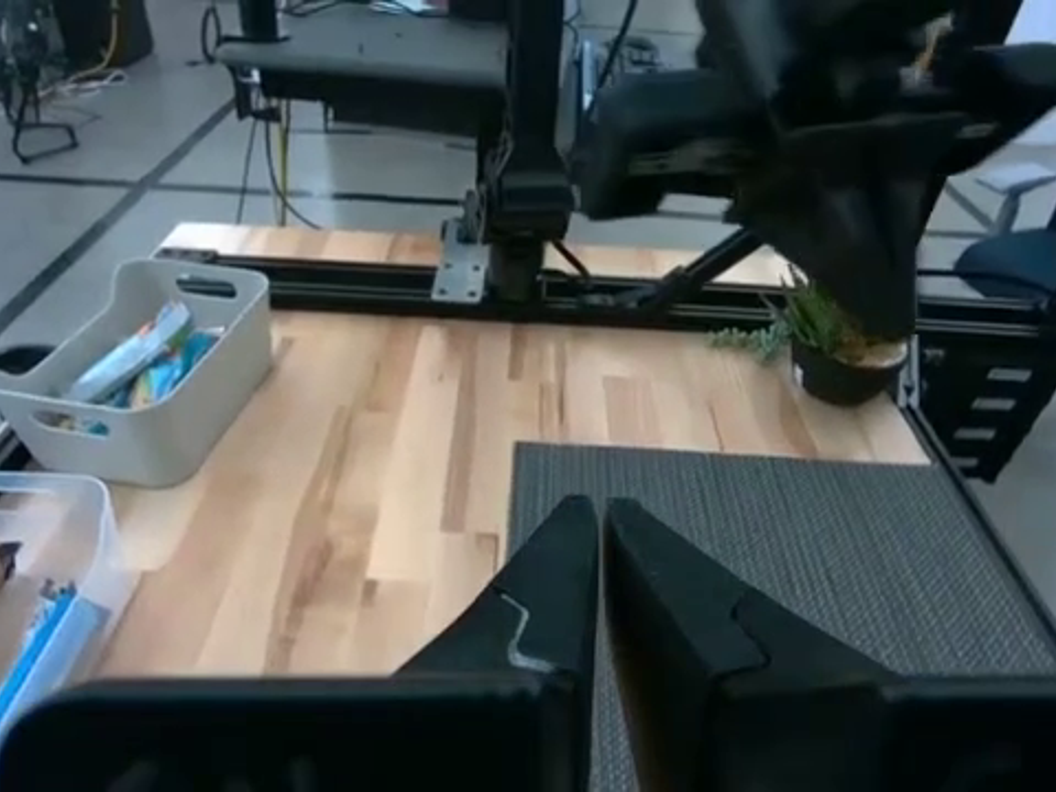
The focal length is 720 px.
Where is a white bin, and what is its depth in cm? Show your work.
Location: (148, 452)
Opposite edges: (39, 460), (267, 284)
Size in pixels = √((267 - 39)² + (460 - 284)²) = 288 px
Actual size ≈ 21.9 cm
Depth = focal length · actual size / size in pixels = 720 · 21.9 / 288 = 54.7 cm
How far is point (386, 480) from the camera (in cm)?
54.5
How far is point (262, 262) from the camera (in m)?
0.753
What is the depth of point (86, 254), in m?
2.423
